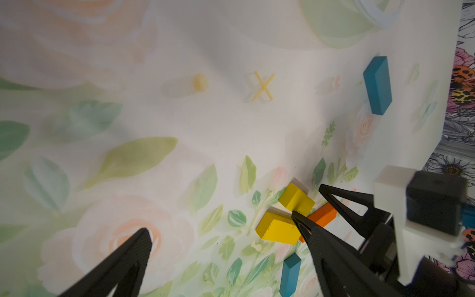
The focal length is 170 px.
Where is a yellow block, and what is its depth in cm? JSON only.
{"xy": [276, 228], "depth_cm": 21.9}
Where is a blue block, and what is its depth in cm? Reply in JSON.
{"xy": [376, 72], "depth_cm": 22.5}
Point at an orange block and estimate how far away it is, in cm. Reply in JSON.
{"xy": [324, 215], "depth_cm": 28.1}
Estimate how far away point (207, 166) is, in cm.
15.3
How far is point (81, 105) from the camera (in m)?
0.098
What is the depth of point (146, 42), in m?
0.103
